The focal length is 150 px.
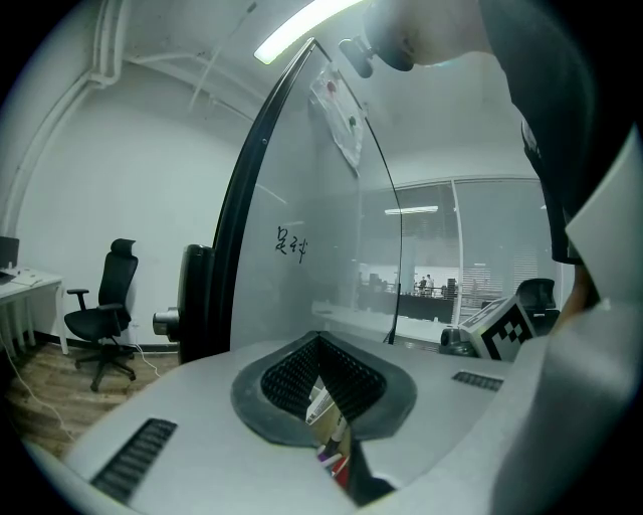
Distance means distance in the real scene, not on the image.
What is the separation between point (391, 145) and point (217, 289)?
287.1 cm

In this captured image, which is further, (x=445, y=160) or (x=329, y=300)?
(x=445, y=160)

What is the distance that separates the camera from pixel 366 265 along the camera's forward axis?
383 mm

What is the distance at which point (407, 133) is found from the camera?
1.78m

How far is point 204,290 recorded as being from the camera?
84mm

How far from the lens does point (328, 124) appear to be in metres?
0.22

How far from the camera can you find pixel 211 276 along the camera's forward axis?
0.09m

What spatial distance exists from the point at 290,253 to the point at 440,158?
2.47m

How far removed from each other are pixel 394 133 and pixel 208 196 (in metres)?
2.95

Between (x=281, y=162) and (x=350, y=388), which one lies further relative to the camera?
(x=281, y=162)

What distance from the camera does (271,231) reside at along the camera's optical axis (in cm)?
14.0

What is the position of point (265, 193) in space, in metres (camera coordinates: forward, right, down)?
(0.131, -0.050, -0.060)

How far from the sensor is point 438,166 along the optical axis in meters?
1.49

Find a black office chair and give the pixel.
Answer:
(101,313)

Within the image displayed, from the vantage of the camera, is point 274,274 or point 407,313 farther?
point 407,313

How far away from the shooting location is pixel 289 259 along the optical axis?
16.1 cm

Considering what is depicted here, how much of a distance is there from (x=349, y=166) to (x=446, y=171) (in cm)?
210.0

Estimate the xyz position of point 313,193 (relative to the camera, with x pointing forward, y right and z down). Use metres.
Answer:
(0.192, -0.007, -0.085)
